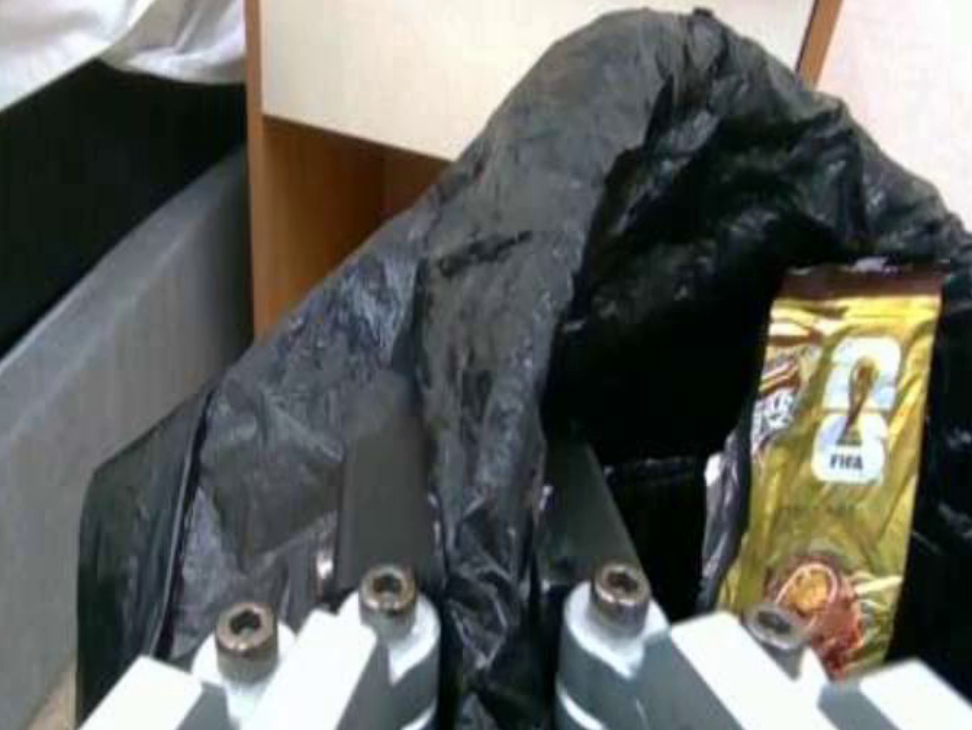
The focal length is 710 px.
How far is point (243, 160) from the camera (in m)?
0.724
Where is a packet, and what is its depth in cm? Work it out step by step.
Location: (850, 338)
Edges: (732, 455), (916, 479)
Apparent size = √((916 − 732)² + (479 − 455)²) = 186 px
Actual size ≈ 5.3 cm
Distance = focal length × actual size ÷ apparent size = 710 × 5.3 ÷ 186 = 20.2 cm
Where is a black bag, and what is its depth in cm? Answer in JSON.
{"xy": [763, 179], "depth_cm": 16.7}
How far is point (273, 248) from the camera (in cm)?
63.5
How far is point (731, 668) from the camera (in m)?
0.077
